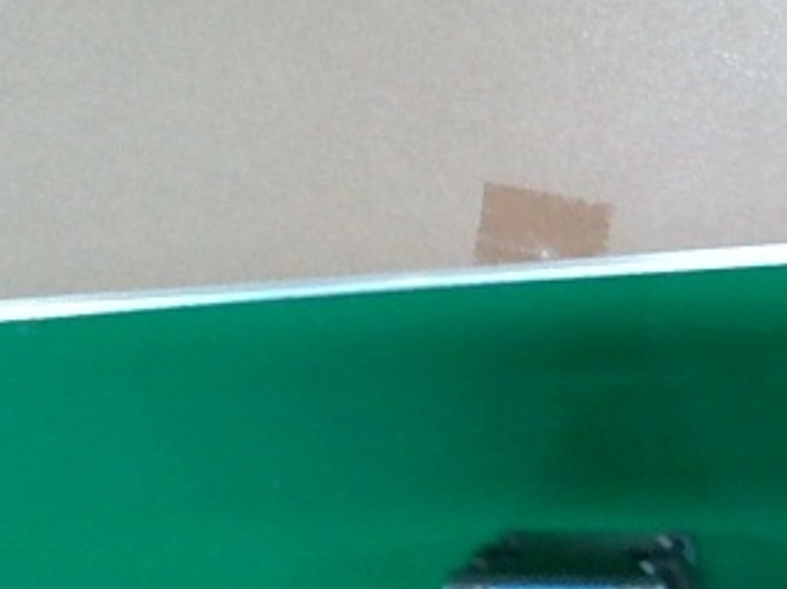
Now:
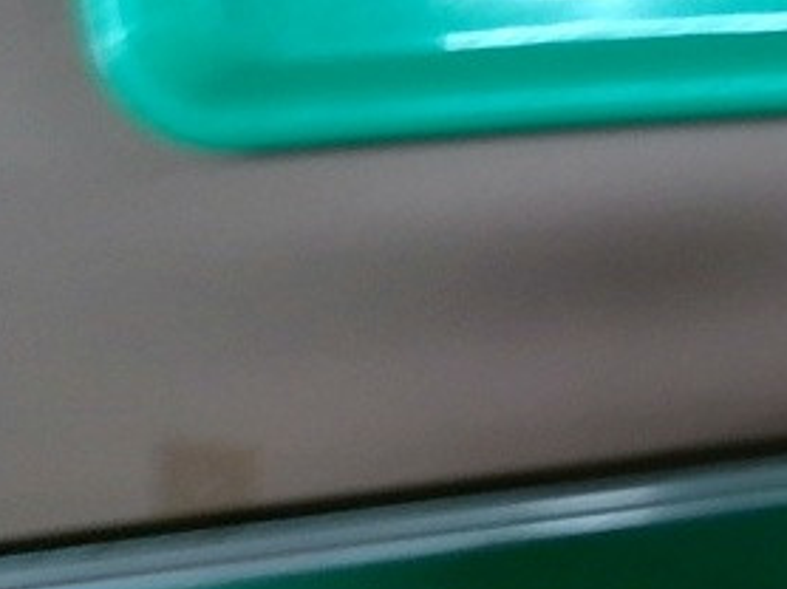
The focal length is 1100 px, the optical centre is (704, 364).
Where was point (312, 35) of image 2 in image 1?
out of view
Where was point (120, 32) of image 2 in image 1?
out of view
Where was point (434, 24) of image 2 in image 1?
out of view
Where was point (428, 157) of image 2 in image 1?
out of view
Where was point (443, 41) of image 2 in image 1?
out of view
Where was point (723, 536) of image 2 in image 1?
out of view
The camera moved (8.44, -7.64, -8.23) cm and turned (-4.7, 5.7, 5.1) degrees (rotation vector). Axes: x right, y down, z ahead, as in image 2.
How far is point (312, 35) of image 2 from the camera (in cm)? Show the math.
In image 1: out of view, so can't triangulate
Depth: about 28.5 cm
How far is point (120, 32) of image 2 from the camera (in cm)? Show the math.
In image 1: out of view, so can't triangulate
Depth: about 26.6 cm
